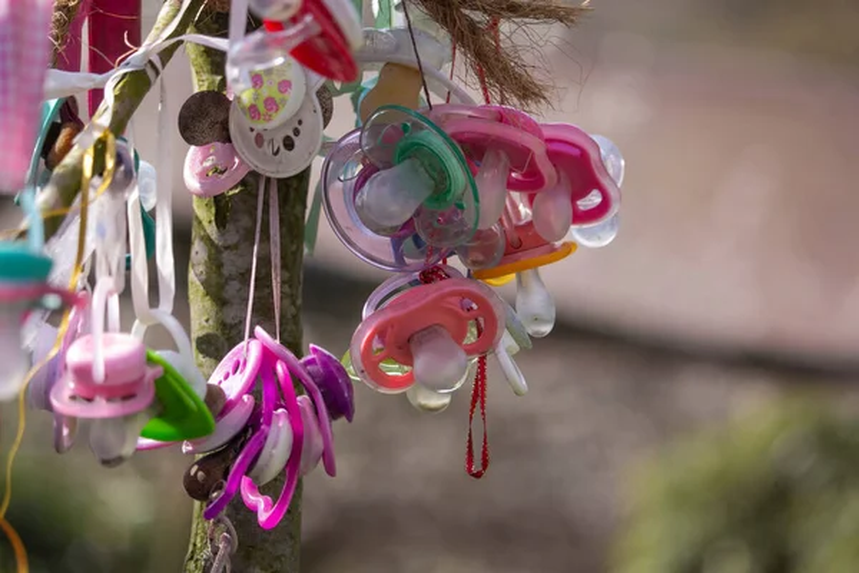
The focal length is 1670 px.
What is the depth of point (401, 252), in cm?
53.4
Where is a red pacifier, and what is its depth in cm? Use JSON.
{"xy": [428, 335], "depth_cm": 51.5}
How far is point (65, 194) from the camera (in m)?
0.444
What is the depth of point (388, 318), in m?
0.513
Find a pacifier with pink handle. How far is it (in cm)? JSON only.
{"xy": [108, 383], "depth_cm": 43.0}
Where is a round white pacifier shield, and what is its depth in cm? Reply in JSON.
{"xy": [279, 141], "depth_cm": 52.3}
